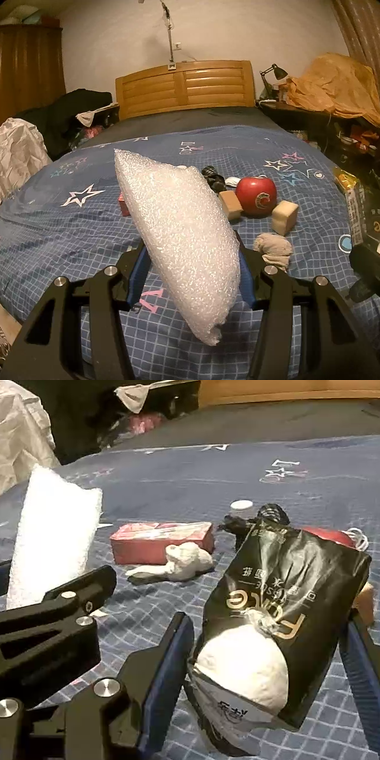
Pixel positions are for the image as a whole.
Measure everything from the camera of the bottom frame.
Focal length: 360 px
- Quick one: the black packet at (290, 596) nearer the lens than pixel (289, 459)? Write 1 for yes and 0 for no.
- 1
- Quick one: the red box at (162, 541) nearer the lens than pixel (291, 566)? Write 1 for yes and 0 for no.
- 0
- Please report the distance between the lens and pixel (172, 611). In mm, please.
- 376mm
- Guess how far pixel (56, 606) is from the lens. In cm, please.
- 16.4cm
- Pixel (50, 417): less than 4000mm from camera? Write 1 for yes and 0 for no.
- 1
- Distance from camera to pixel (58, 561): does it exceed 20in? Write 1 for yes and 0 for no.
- 0
